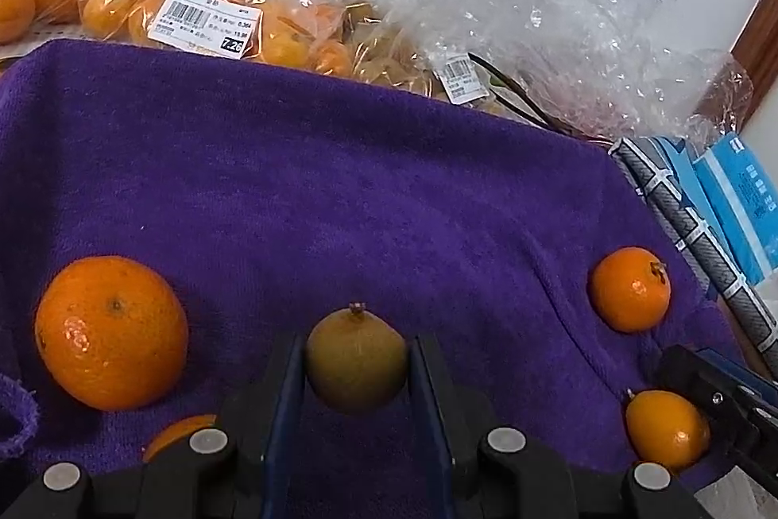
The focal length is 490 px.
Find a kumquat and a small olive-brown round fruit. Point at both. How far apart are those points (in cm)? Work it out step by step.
Kumquat: pixel (667, 430), depth ~ 15.3 cm
Small olive-brown round fruit: pixel (357, 373), depth ~ 10.6 cm
Difference across the image ~ 13.3 cm
Depth difference = 15.3 - 10.6 = 4.7 cm
Total distance = sqrt(difference across the image**2 + depth difference**2) = sqrt(13.3**2 + 4.7**2) = 14.1 cm
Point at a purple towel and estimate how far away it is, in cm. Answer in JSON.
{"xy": [284, 190], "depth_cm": 20.2}
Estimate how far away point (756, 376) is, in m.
0.163
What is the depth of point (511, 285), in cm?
21.1
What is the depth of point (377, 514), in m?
0.123
